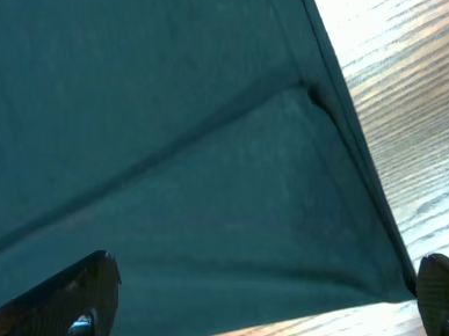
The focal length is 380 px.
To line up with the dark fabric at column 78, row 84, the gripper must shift left.
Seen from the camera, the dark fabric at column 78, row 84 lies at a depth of 11 inches.
